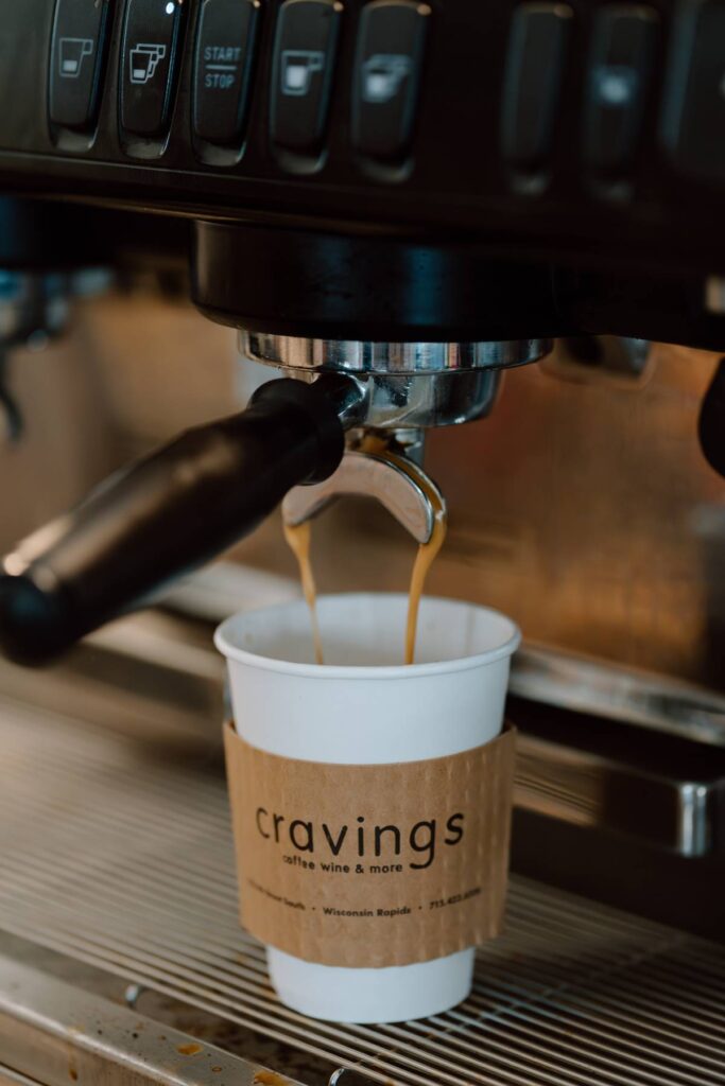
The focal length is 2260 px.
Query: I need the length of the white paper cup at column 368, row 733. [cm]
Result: approx. 13 cm
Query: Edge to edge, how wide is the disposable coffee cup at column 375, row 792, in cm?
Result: approx. 8 cm
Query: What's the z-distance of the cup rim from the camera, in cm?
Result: approx. 65 cm
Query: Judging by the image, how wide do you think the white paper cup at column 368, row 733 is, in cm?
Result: approx. 8 cm
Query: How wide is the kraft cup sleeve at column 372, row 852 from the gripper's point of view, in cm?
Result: approx. 8 cm
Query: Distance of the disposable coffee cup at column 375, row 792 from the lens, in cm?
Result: approx. 66 cm
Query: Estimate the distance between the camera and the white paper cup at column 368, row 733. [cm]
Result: approx. 66 cm
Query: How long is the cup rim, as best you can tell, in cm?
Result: approx. 9 cm
